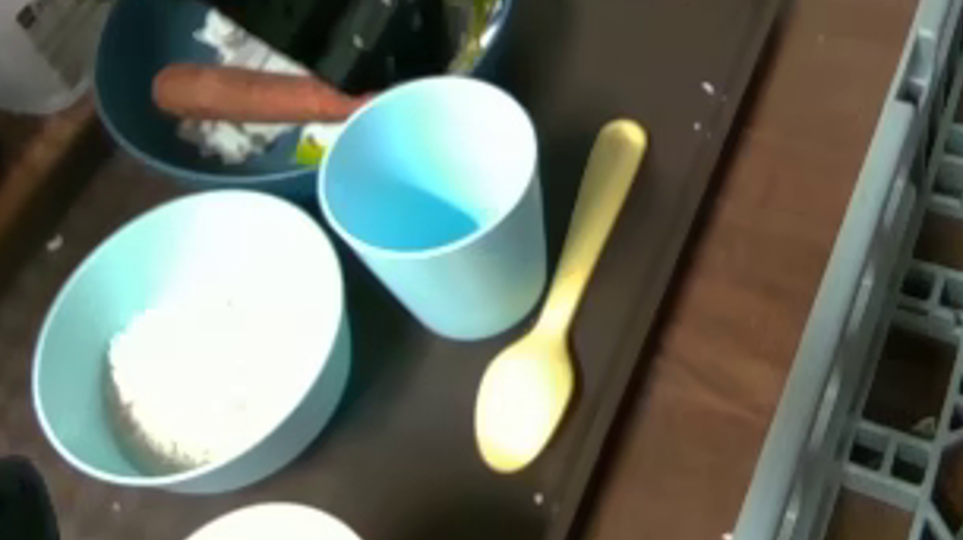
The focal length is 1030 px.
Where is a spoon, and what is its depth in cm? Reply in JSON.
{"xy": [532, 374], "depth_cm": 38.4}
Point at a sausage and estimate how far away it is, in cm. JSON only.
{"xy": [203, 90], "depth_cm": 46.8}
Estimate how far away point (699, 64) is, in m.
0.469
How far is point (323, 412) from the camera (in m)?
0.379
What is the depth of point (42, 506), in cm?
9.5
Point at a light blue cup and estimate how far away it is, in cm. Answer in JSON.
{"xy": [427, 175], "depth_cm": 39.5}
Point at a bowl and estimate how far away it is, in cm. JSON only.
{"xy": [222, 247], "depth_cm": 41.2}
